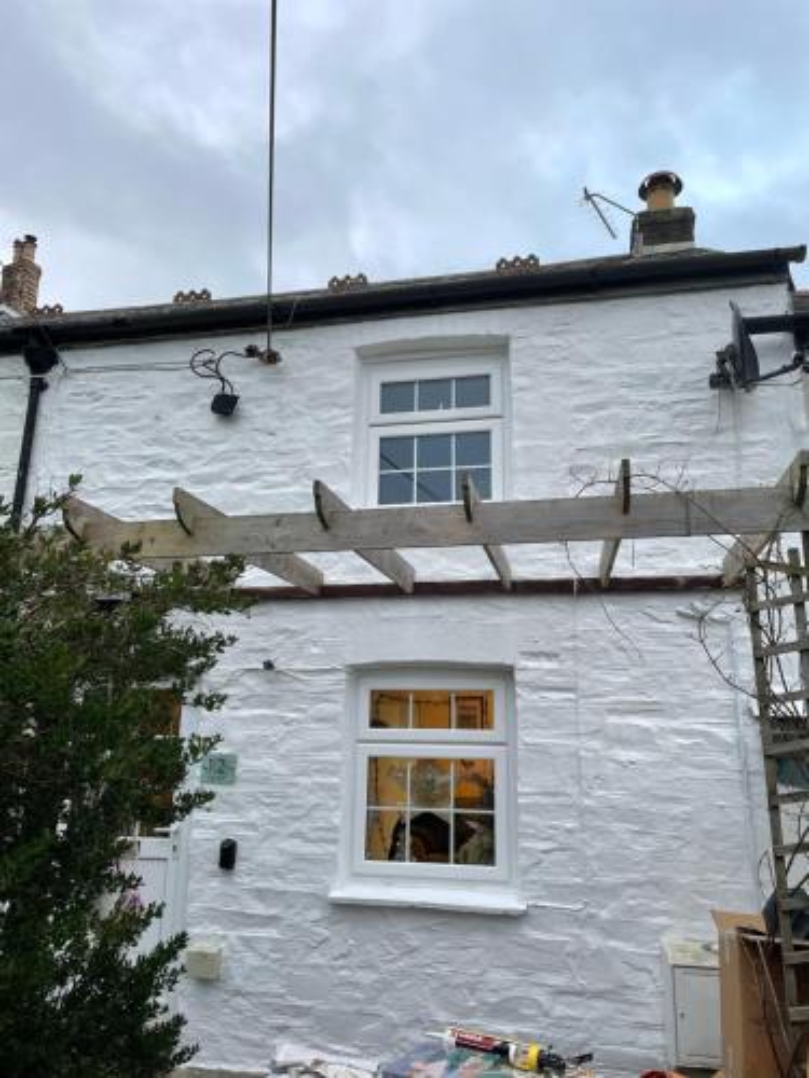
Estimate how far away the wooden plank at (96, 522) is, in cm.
464.5
